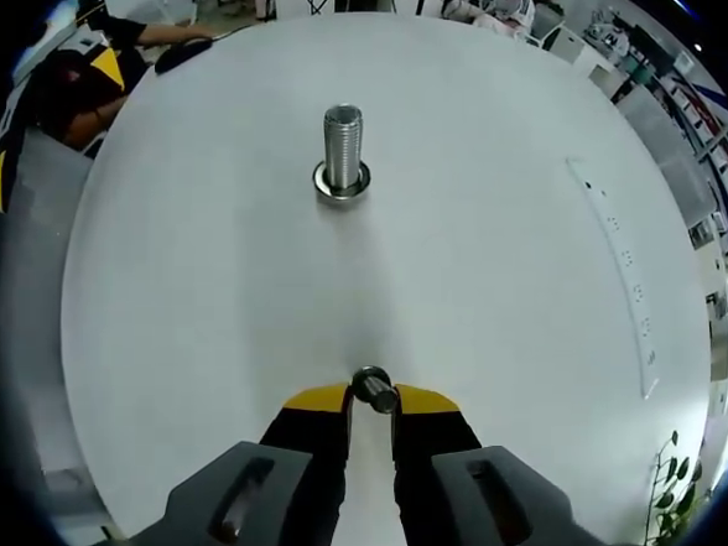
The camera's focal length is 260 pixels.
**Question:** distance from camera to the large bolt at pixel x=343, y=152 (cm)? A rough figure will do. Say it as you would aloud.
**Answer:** Twelve centimetres.

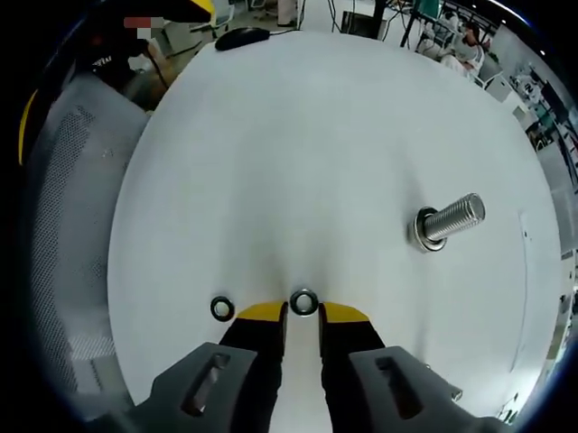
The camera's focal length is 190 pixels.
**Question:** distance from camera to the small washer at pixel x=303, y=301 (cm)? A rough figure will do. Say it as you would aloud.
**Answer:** Twelve centimetres.

